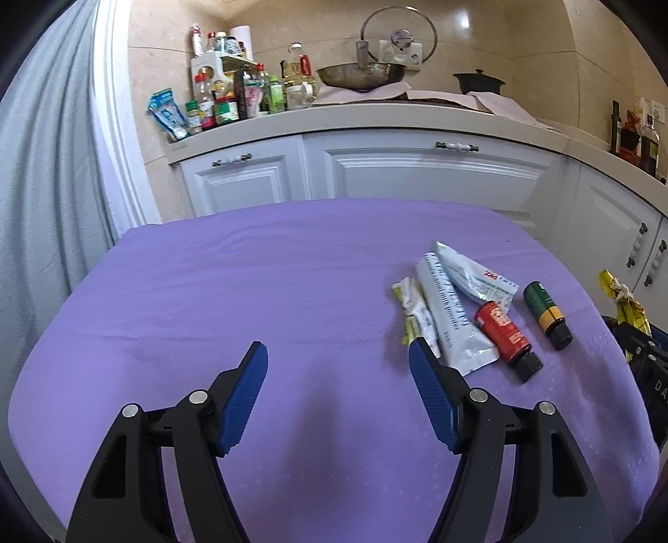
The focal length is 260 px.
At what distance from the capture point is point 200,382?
0.165m

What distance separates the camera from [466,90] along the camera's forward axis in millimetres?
636

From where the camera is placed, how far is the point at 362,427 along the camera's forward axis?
13.7 centimetres

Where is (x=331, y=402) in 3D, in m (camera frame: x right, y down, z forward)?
(-0.004, 0.079, 0.153)

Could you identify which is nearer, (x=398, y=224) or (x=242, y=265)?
(x=242, y=265)

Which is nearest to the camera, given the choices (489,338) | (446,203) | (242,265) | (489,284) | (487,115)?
(489,338)

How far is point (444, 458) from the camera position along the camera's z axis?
4.45 inches

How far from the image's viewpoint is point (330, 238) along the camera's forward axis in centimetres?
32.2

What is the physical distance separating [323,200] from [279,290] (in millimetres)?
223

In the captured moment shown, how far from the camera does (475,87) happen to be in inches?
23.78

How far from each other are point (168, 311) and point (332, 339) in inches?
7.18

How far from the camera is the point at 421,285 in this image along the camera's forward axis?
21.5 centimetres

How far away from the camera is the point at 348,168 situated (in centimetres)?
62.1

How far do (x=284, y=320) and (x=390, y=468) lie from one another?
14.6 centimetres

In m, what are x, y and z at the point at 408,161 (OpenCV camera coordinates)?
(0.182, -0.307, 0.592)

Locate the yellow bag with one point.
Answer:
[623, 300]

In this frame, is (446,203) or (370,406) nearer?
(370,406)

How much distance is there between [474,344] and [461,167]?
592mm
